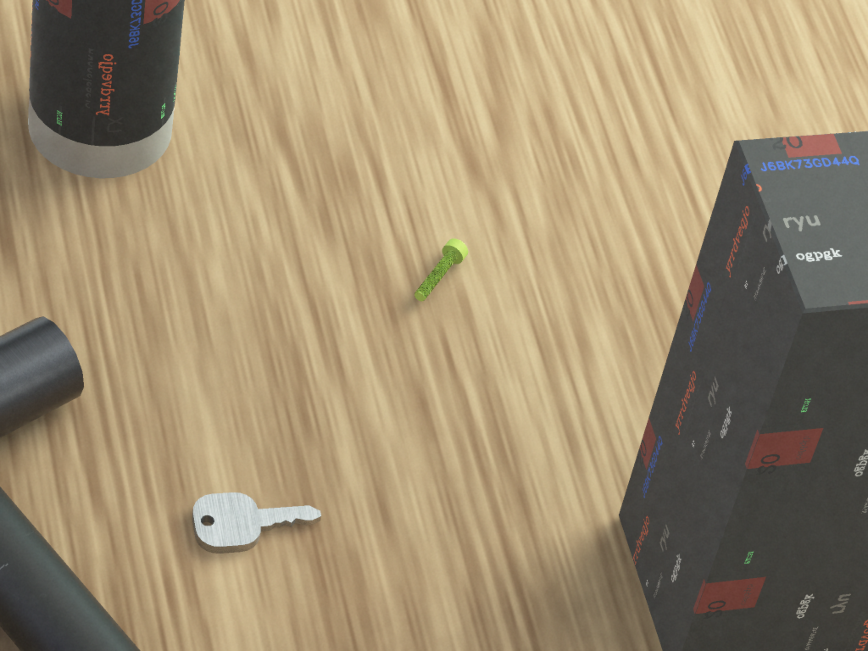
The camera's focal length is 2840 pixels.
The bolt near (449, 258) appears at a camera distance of 90.8 cm.
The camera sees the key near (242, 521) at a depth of 83.2 cm.
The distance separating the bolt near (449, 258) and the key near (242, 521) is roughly 12.6 cm.
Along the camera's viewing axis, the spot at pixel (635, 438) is 87.7 cm out.
